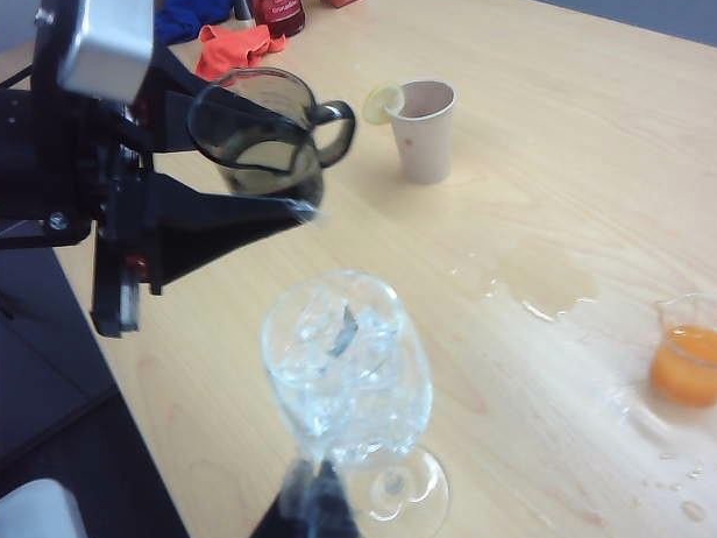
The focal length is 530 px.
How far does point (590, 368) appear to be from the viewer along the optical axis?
0.407 meters

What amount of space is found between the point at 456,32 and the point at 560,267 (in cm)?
50.8

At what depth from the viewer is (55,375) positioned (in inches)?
48.95

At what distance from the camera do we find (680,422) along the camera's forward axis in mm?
367

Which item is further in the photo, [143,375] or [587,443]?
[143,375]

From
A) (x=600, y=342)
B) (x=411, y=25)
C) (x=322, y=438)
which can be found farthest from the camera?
(x=411, y=25)

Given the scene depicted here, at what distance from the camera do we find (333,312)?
255 mm

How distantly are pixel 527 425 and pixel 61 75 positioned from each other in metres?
0.355

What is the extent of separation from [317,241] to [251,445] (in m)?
0.225

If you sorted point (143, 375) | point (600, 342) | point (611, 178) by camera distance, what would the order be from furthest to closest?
point (611, 178)
point (143, 375)
point (600, 342)

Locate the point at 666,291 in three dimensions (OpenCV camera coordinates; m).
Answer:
(0.256, 0.019, 0.439)

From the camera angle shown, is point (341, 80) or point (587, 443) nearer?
point (587, 443)

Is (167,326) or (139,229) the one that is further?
(167,326)

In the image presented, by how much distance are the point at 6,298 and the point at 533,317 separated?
1.058m

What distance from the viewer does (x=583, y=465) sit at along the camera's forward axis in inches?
14.20

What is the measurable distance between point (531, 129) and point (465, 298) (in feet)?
0.869

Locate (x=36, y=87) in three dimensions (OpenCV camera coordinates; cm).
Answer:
(-11.4, -6.4, 19.0)

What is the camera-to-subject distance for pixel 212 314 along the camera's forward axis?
0.521 meters

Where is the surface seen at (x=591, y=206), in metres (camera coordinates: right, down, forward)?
(0.231, -0.062, 0.521)

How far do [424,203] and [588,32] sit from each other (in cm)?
41.1

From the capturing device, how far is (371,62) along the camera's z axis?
2.663 ft

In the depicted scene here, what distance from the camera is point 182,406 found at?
45.7cm

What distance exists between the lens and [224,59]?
0.851 m
